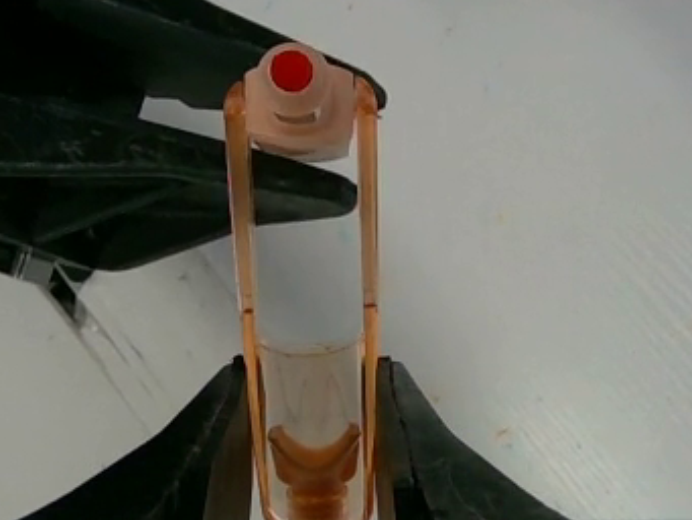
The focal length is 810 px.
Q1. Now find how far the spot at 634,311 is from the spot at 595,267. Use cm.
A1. roughly 3 cm

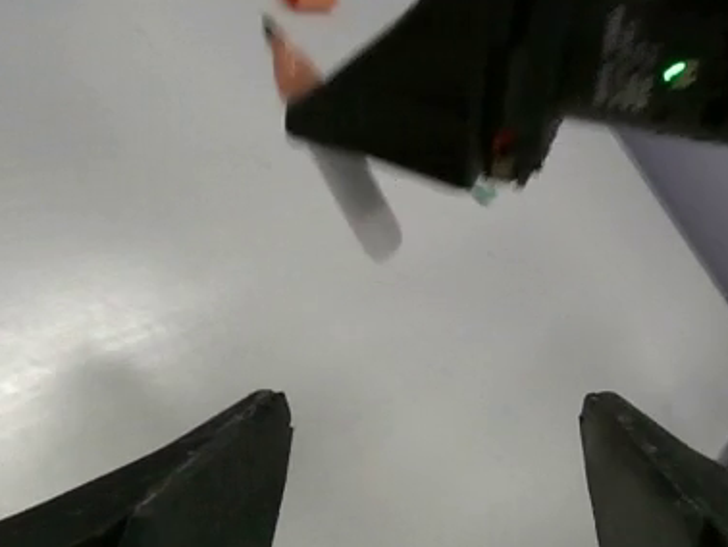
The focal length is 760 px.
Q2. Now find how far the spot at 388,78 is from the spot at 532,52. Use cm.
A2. roughly 6 cm

